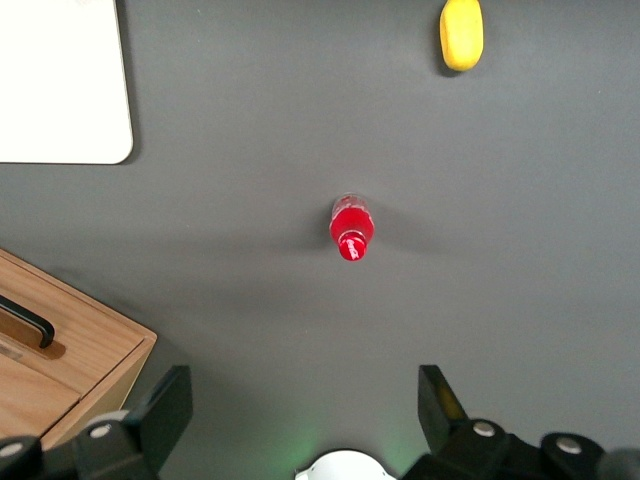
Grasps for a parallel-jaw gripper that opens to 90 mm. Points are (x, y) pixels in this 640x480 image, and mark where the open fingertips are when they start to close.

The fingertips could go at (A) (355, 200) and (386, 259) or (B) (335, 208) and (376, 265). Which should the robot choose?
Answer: B

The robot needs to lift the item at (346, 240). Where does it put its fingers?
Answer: [[327, 237], [375, 231]]

